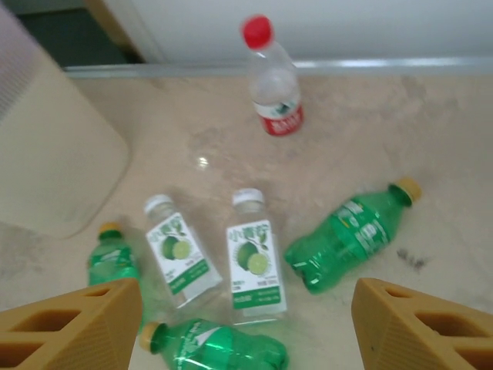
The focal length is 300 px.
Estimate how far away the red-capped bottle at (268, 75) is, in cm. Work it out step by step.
Physical size ≈ 5.6 cm
Opposite edges: (250, 79), (295, 70)
Size in pixels = √((295 − 250)² + (79 − 70)²) = 46 px
Depth = focal length × physical size / size in pixels = 300 × 5.6 / 46 = 36.5 cm
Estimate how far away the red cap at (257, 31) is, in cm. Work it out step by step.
Physical size ≈ 3.2 cm
Opposite edges: (252, 16), (262, 47)
Size in pixels = √((262 − 252)² + (47 − 16)²) = 33 px
Depth = focal length × physical size / size in pixels = 300 × 3.2 / 33 = 29.1 cm
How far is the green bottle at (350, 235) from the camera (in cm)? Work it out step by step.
Physical size ≈ 16.0 cm
Opposite edges: (298, 275), (417, 184)
Size in pixels = √((417 − 298)² + (275 − 184)²) = 150 px
Depth = focal length × physical size / size in pixels = 300 × 16.0 / 150 = 32.0 cm
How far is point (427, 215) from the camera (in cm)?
34.2
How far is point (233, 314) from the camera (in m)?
0.32
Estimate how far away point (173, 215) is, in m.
0.39
